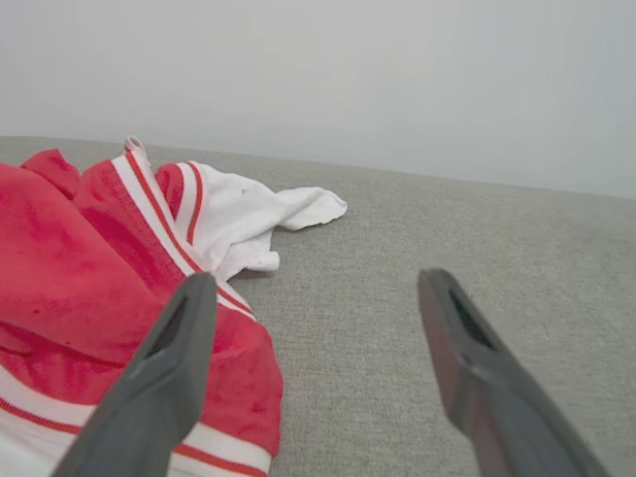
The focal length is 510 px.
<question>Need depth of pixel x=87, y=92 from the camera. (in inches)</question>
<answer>22.0in, roughly.</answer>
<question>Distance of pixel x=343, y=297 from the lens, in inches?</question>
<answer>Depth: 11.6in.</answer>
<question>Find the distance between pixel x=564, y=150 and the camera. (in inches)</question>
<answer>Pixel x=564, y=150 sits about 24.9in away.</answer>
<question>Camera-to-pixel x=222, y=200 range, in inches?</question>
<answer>The depth is 11.8in.</answer>
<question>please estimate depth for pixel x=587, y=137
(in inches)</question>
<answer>24.5in or so.</answer>
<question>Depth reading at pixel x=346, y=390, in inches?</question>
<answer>9.6in from the camera.</answer>
